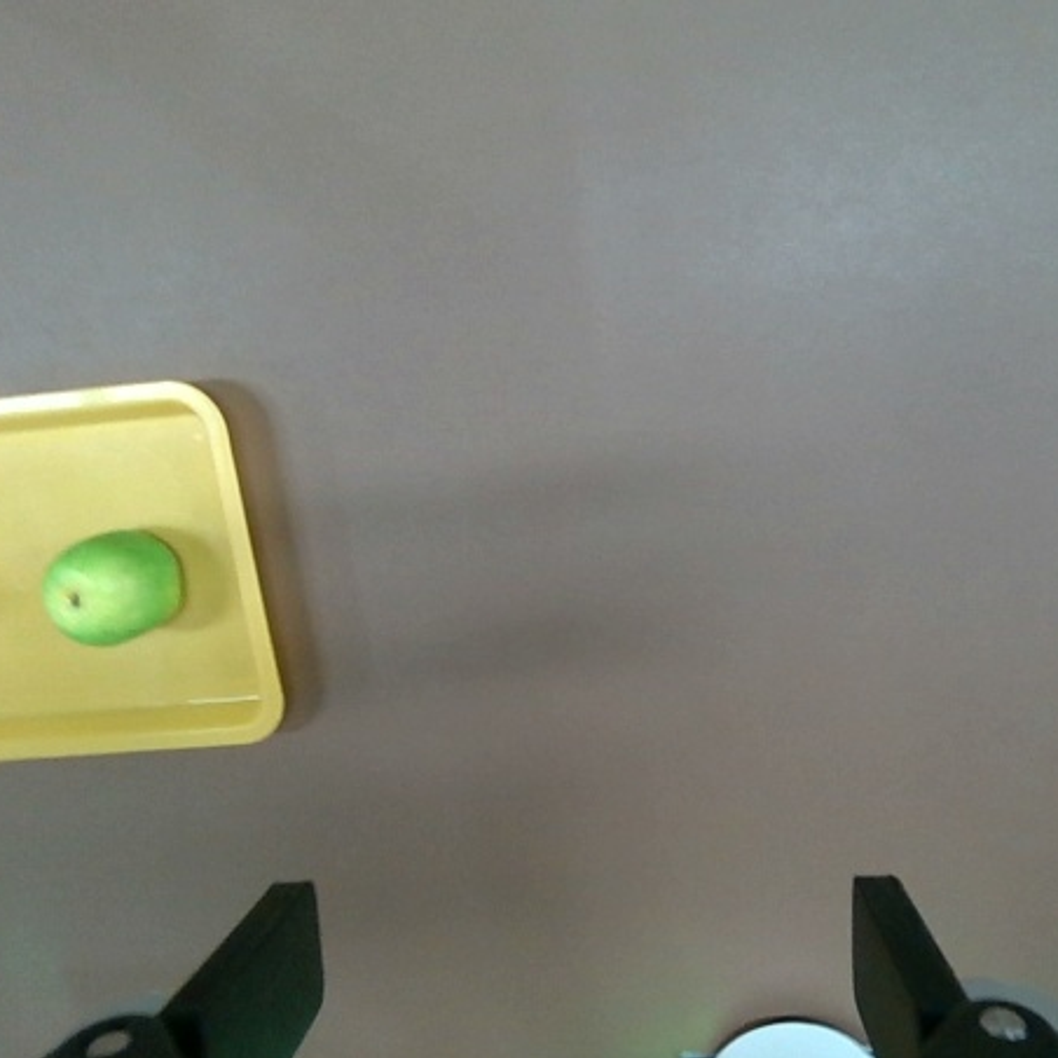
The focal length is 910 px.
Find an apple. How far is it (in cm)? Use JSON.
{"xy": [111, 586], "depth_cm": 60.0}
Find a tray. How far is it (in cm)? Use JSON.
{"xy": [150, 724], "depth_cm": 68.5}
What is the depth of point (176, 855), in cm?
73.5
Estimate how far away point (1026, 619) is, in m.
0.630
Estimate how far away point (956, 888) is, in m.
0.690
